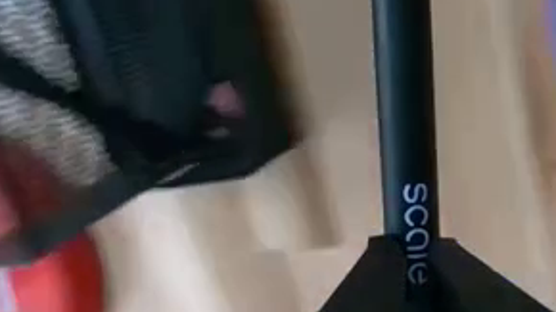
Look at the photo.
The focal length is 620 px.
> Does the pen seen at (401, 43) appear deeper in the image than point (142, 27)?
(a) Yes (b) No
b
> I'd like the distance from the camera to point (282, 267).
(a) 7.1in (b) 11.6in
b
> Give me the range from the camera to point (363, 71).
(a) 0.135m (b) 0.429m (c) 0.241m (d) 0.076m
c
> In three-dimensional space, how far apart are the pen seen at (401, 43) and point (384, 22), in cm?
0.4cm
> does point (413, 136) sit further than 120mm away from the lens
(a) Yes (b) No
b
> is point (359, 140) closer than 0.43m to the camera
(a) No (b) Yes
b
